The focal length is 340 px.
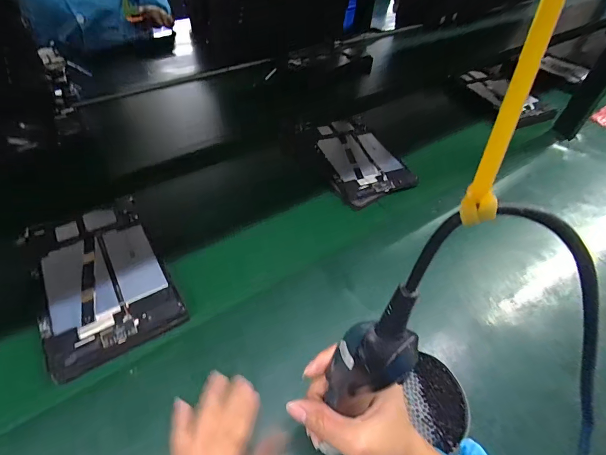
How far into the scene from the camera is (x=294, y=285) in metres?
0.471

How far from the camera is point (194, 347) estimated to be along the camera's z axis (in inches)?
16.37

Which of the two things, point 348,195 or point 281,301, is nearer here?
point 281,301

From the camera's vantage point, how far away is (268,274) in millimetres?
478

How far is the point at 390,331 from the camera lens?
7.41 inches

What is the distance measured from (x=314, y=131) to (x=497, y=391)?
546mm

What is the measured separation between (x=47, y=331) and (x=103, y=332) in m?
0.063

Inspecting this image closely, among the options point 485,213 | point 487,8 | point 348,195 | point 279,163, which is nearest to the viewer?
point 485,213

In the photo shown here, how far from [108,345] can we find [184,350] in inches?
3.29

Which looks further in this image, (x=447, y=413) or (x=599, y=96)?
(x=599, y=96)

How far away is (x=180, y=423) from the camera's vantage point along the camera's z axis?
33.7cm

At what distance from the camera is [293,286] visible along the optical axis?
18.49 inches

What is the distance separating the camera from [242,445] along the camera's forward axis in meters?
0.294

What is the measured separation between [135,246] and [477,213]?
467 mm

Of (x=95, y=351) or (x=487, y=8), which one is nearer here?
(x=95, y=351)

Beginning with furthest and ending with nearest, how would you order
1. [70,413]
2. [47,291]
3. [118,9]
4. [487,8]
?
1. [487,8]
2. [118,9]
3. [47,291]
4. [70,413]

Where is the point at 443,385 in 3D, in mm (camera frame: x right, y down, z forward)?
(159, 179, 388)

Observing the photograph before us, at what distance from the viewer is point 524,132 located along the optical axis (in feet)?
2.531

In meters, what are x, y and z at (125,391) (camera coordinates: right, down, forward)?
(-0.195, 0.180, 0.377)

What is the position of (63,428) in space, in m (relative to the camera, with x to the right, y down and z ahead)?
(-0.243, 0.205, 0.348)

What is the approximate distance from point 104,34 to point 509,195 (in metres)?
1.170

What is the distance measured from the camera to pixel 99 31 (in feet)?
3.327

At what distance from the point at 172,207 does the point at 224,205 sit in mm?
93
